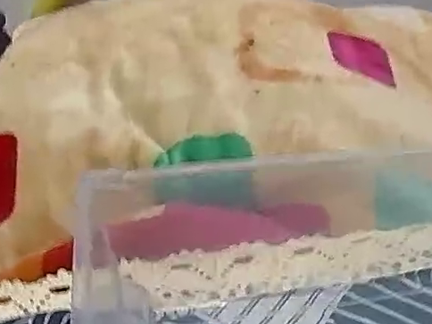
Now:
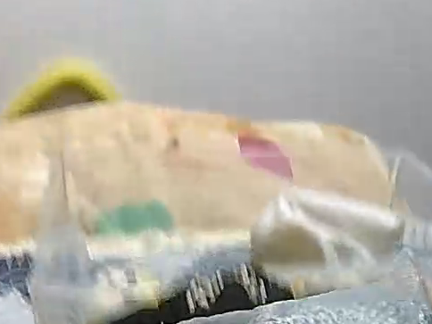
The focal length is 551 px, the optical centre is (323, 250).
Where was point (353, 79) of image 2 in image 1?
out of view
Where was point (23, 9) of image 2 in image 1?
out of view
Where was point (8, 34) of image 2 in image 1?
out of view
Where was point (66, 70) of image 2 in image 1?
out of view
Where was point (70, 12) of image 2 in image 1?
out of view
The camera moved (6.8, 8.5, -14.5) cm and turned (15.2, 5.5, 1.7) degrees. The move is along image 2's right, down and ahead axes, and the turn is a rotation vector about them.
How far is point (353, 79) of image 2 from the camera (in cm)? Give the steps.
Match in image 1: out of view, so can't triangulate
Depth by eye ≈ 170.1 cm
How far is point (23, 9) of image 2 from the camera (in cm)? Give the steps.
Match in image 1: out of view, so can't triangulate
Depth by eye ≈ 123.1 cm
